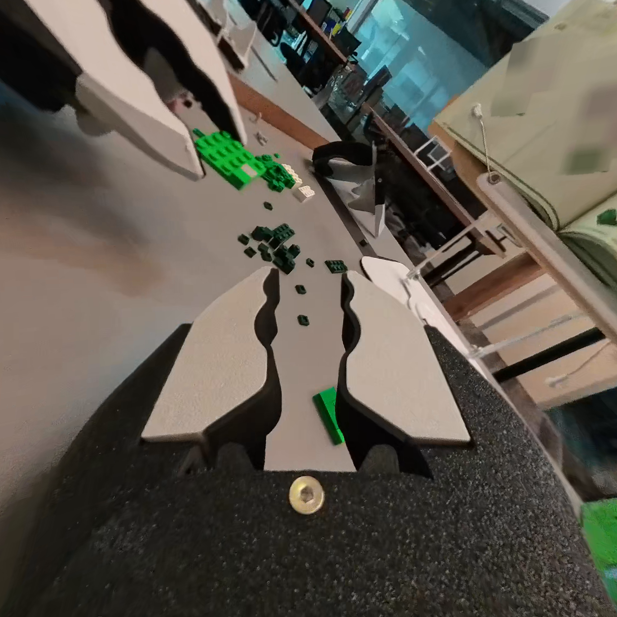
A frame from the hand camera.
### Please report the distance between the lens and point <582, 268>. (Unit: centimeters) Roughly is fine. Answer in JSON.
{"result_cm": 28}

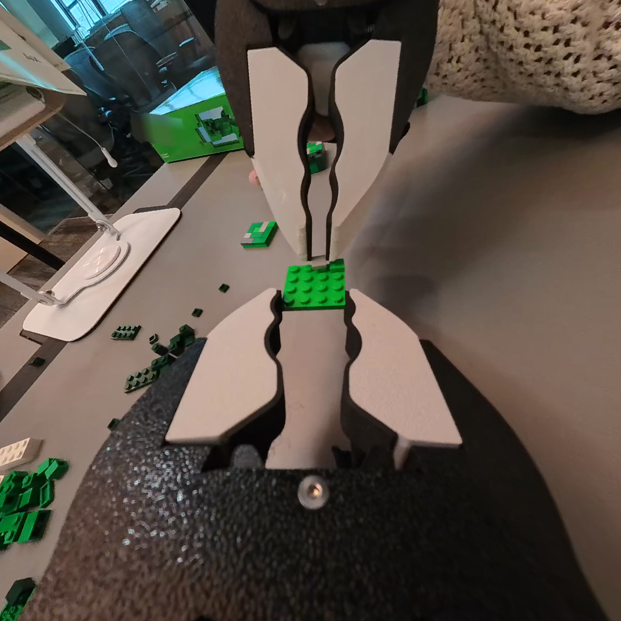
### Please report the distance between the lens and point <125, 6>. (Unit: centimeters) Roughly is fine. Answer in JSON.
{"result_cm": 274}

